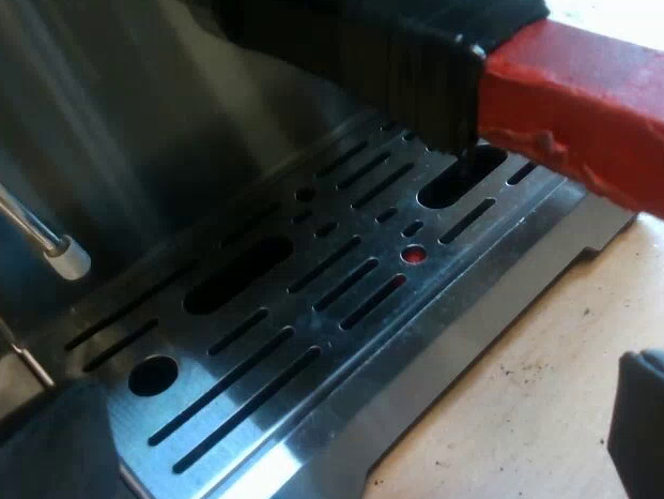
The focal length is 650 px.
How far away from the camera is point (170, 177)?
0.28 m

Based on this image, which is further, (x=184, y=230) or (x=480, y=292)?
(x=184, y=230)

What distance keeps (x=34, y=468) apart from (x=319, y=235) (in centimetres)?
20.2

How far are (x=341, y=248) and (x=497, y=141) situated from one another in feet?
0.55

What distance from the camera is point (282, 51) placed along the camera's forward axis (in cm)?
14.3

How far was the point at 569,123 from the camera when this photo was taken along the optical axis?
0.331 ft

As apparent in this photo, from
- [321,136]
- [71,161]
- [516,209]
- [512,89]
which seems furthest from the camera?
[321,136]

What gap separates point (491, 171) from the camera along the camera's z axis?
0.31 m

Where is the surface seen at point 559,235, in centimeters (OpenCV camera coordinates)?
(10.0, -0.6, 28.5)

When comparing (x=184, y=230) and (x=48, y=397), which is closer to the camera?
(x=48, y=397)

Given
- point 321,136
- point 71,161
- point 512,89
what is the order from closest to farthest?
point 512,89
point 71,161
point 321,136

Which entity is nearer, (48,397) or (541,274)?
(48,397)

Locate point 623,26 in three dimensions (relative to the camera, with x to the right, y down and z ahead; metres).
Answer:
(0.223, -0.170, 0.501)

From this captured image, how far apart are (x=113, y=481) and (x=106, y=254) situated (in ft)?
0.55

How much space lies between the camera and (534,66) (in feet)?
0.34

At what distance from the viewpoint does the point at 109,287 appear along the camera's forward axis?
0.28 meters

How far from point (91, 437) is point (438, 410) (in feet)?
0.62

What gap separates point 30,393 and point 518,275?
19.8cm

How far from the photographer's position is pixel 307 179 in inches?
12.51

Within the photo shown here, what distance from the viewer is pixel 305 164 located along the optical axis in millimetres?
327

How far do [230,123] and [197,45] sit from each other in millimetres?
40

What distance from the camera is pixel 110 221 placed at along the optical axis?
0.890 ft

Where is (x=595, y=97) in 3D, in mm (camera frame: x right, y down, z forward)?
(39, -22, 97)
